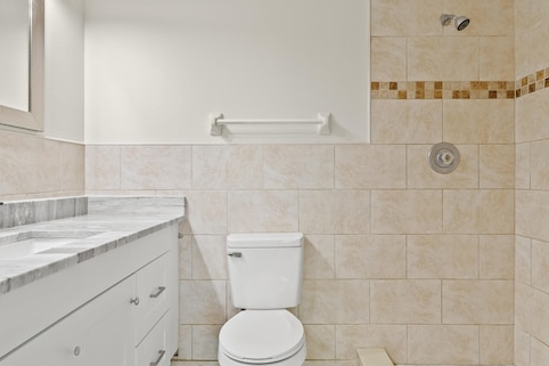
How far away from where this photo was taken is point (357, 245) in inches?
83.1

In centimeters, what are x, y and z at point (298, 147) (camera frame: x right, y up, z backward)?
(13, 19, -212)

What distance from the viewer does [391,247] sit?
2.11m

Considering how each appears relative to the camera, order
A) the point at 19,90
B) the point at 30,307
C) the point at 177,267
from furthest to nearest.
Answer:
the point at 177,267 > the point at 19,90 > the point at 30,307

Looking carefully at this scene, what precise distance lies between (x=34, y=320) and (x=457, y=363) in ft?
6.80

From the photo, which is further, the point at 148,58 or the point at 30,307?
the point at 148,58

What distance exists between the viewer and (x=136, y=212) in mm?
2115

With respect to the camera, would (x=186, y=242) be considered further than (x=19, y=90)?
Yes

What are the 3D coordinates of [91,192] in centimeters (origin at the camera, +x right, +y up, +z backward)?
(-101, -5, -216)

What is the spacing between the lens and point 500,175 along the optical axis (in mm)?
2096

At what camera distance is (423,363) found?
2.10m

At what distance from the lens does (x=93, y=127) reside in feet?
7.11

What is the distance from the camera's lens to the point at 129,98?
2.16 meters

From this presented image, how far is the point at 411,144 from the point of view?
211cm

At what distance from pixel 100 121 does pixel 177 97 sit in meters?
0.45

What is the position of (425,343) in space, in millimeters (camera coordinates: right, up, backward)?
(819, -872, -2106)

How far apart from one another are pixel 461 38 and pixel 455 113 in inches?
16.2

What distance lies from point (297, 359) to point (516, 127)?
5.47 ft

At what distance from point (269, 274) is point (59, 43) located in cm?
156

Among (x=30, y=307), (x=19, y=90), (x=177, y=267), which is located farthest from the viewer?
(x=177, y=267)

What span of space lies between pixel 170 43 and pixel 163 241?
1083 mm

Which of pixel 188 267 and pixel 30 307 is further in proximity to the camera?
pixel 188 267

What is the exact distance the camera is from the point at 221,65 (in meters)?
2.14
